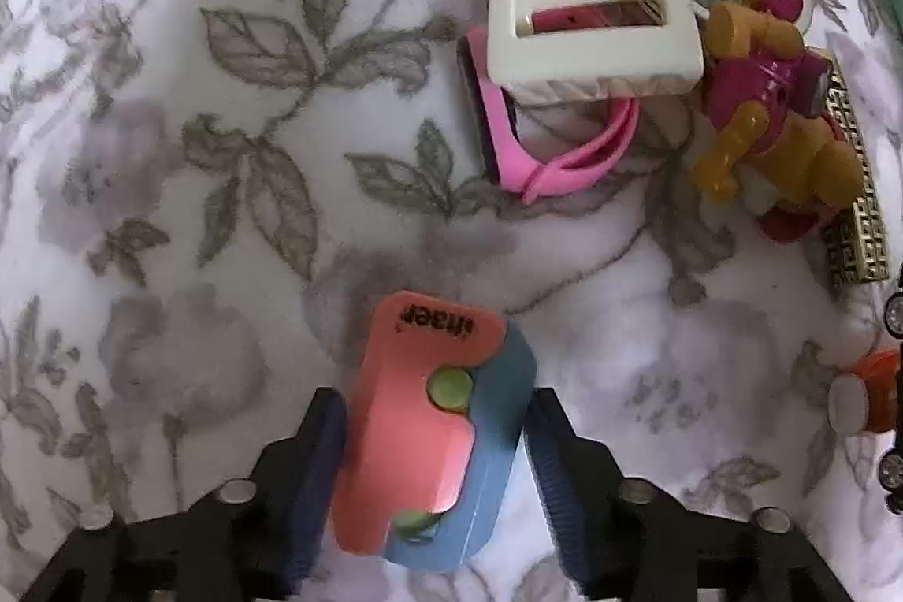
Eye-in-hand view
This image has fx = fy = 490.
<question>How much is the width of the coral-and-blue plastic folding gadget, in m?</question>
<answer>0.042</answer>
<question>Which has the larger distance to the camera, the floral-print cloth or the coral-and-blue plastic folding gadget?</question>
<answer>floral-print cloth</answer>
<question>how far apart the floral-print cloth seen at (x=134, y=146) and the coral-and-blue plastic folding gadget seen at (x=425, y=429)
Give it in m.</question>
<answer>0.139</answer>
